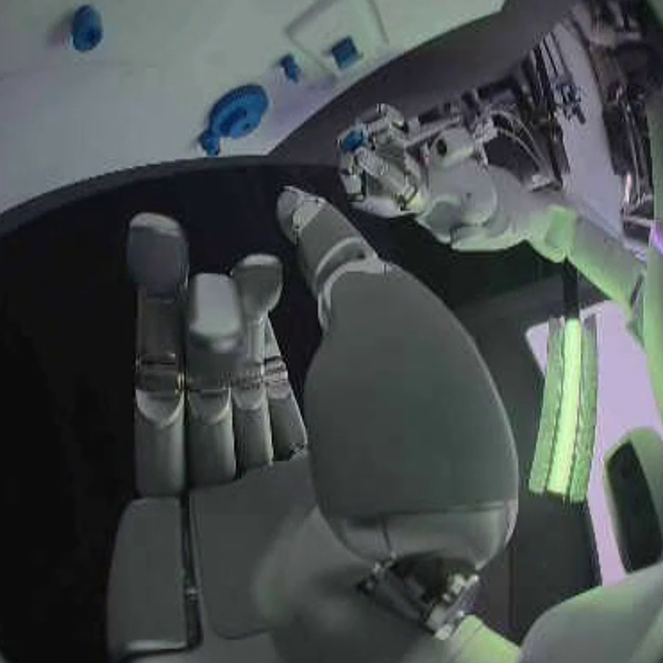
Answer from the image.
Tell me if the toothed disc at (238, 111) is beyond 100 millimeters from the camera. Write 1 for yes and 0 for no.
1

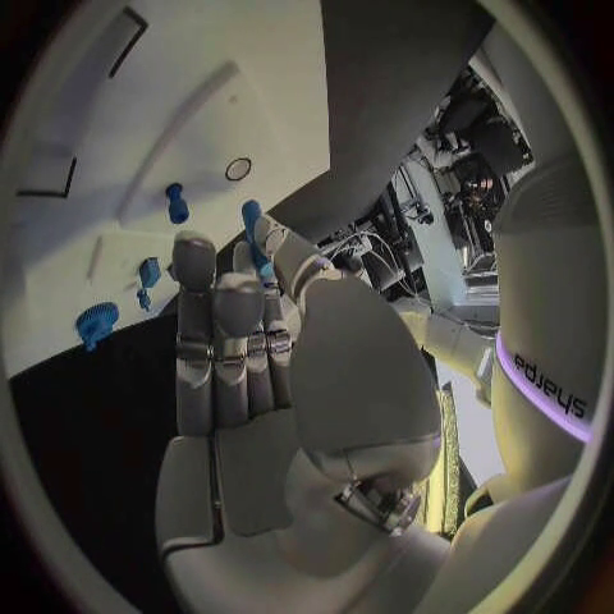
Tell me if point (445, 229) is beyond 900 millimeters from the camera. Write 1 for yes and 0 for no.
1

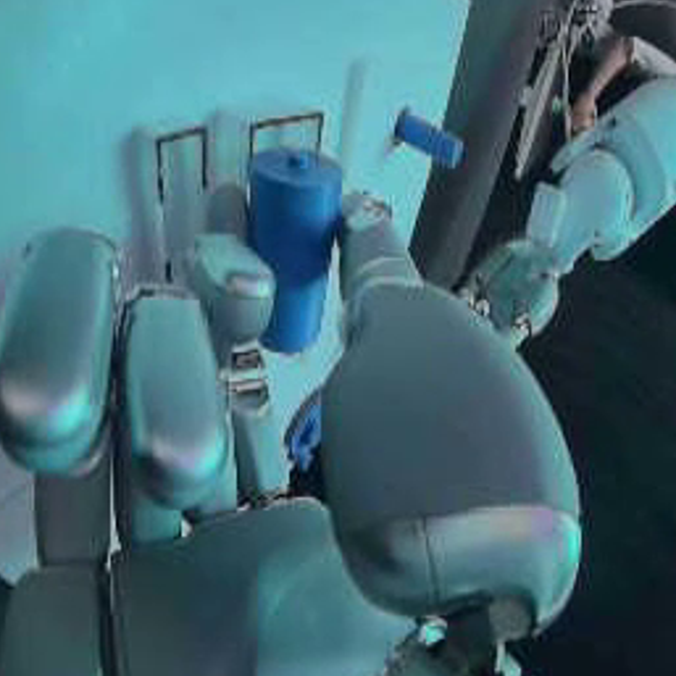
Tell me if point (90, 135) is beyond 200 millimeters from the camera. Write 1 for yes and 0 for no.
0

